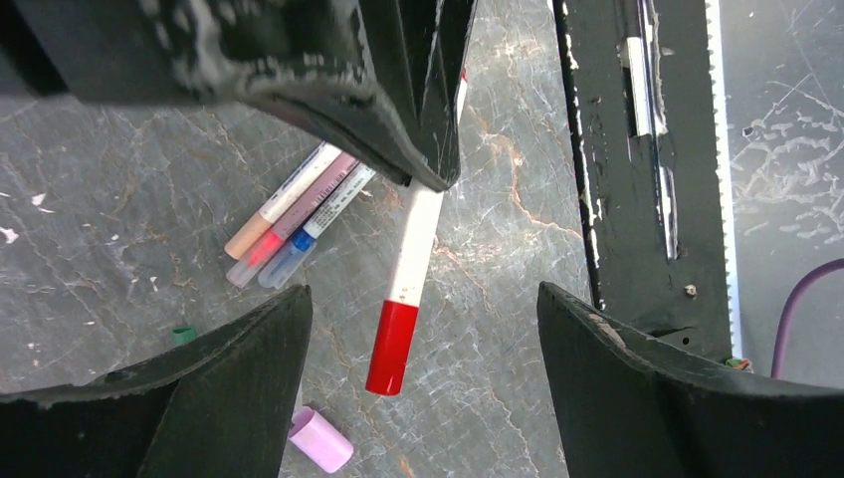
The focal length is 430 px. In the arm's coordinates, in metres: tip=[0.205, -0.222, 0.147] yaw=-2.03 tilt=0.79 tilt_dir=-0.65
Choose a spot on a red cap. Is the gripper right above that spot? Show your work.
Red cap: at (396, 324)
Spot straight below the gripper: (423, 294)
Error right in the image ≈ -0.010 m
Error up in the image ≈ -0.008 m
Image right, in the arm's axes = (cos(yaw), sin(yaw)) = (cos(-2.03), sin(-2.03)) = (-0.443, -0.896)
Image up, in the arm's axes = (-sin(yaw), cos(yaw)) = (0.896, -0.443)
Move = error right * image right + error up * image up = -0.010 * (-0.443, -0.896) + (-0.008) * (0.896, -0.443) = (-0.003, 0.013) m
New position = tip + move = (0.205, -0.222) + (-0.003, 0.013) = (0.202, -0.209) m
Distance to move = sqrt((-0.003)^2 + 0.013^2) = 0.013 m
Lined up (within 0.02 m)? 0.013 < 0.02, so yes
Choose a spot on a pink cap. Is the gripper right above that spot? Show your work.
Pink cap: at (315, 437)
Spot straight below the gripper: (423, 294)
Error right in the image ≈ -0.050 m
Error up in the image ≈ -0.120 m
Image right, in the arm's axes = (cos(yaw), sin(yaw)) = (cos(-2.03), sin(-2.03)) = (-0.443, -0.896)
Image up, in the arm's axes = (-sin(yaw), cos(yaw)) = (0.896, -0.443)
Move = error right * image right + error up * image up = -0.050 * (-0.443, -0.896) + (-0.120) * (0.896, -0.443) = (-0.085, 0.098) m
New position = tip + move = (0.205, -0.222) + (-0.085, 0.098) = (0.120, -0.124) m
Distance to move = sqrt((-0.085)^2 + 0.098^2) = 0.130 m
Lined up (within 0.02 m)? 0.130 >= 0.02, so no
